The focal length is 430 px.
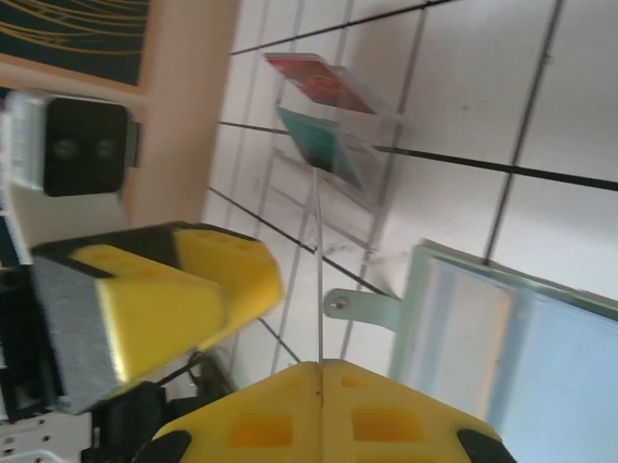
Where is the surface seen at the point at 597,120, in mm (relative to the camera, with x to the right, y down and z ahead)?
(129, -50, 189)

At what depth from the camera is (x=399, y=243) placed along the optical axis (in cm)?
29.2

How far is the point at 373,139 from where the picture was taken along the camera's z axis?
0.297 m

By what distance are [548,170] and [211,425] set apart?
0.202 m

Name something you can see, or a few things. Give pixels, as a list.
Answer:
- clear tray [331,124]
- card [320,276]

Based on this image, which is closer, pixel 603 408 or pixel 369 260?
pixel 603 408

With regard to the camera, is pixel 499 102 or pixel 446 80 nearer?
pixel 499 102

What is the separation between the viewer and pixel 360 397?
2.91 inches

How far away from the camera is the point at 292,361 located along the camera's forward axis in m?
0.401

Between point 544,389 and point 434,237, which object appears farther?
point 434,237

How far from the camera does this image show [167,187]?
0.704 metres

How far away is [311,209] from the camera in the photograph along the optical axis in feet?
1.293

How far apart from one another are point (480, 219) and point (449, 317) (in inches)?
2.30

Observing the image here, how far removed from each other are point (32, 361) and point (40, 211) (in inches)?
2.41

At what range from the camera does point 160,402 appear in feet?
1.514

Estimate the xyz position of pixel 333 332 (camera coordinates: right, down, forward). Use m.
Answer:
(0.020, 0.082, 0.349)

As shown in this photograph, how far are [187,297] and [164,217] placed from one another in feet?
2.014

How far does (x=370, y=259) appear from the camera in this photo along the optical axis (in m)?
0.318
